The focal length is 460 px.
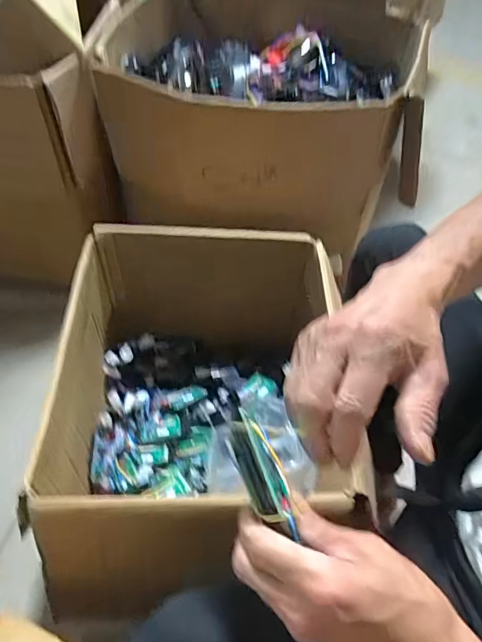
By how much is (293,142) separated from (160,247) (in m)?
0.321

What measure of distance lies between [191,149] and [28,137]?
348 millimetres

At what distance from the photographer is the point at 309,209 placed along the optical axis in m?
1.072

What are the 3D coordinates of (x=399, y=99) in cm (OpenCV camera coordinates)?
(28.8, -39.1, 92.5)

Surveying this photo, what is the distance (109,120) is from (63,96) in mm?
102

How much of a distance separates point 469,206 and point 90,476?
70.3 cm

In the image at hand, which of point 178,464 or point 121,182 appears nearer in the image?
point 178,464

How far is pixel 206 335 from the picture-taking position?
3.648 feet

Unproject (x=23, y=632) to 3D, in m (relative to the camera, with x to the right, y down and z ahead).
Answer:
(-0.244, 0.348, 0.456)

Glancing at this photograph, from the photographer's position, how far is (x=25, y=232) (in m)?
1.237

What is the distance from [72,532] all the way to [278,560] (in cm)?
36.2

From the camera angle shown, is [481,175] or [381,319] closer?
[381,319]

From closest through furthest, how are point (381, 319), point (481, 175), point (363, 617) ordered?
1. point (363, 617)
2. point (381, 319)
3. point (481, 175)

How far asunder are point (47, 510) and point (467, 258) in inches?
19.55

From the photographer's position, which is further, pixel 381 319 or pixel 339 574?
pixel 381 319

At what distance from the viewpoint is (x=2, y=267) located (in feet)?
4.228

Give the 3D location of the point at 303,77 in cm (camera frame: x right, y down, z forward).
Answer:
(13.7, -51.4, 111.5)

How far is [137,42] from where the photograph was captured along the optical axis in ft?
3.898

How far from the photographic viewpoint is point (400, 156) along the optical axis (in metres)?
1.024

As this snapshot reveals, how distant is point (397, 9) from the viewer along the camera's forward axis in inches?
49.21

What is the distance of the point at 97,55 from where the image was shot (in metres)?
0.987

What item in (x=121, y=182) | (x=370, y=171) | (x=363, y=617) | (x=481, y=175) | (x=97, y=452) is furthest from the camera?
(x=481, y=175)

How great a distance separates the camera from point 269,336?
115.9 cm
